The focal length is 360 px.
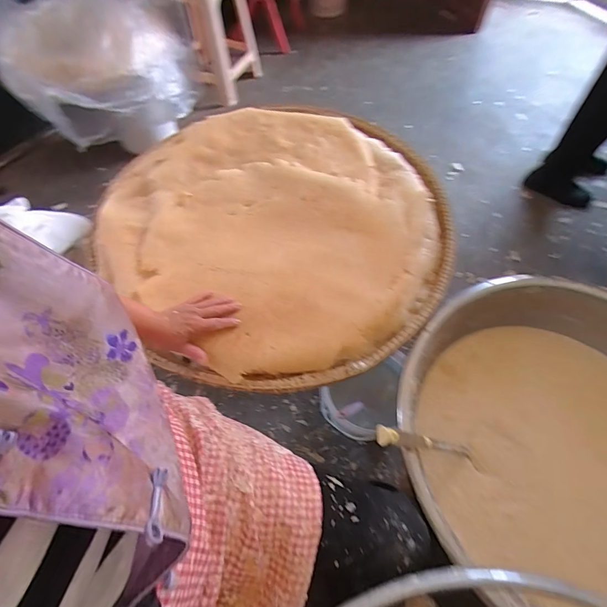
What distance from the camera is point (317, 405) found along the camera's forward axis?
102.0 centimetres

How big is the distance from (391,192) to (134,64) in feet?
4.055

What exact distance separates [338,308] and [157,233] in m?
0.427

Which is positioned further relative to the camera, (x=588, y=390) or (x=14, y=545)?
(x=588, y=390)

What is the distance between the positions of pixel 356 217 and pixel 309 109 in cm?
41.8

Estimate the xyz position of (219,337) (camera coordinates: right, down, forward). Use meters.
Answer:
(-0.145, 0.059, 0.617)

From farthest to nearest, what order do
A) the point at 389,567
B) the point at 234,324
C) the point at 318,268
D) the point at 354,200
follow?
the point at 354,200
the point at 318,268
the point at 234,324
the point at 389,567

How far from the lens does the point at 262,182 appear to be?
84.7 centimetres

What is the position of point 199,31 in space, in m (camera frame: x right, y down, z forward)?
(-0.602, -1.579, 2.067)

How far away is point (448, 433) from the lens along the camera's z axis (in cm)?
68.1

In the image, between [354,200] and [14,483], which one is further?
[354,200]

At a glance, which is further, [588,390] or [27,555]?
[588,390]

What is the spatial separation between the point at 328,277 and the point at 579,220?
110.5 cm

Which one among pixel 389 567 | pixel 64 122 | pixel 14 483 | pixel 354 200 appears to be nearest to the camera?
pixel 14 483

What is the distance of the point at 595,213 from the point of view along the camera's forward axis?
1256 mm

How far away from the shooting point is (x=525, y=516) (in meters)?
0.618

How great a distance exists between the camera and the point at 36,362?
0.213 metres

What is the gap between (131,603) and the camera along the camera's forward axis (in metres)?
0.261

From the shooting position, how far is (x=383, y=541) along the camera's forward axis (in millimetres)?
442

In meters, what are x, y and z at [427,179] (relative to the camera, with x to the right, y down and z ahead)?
(0.296, -0.296, 0.851)

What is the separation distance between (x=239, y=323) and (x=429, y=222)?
0.462 m

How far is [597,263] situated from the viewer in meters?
1.168

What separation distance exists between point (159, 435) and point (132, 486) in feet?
0.182
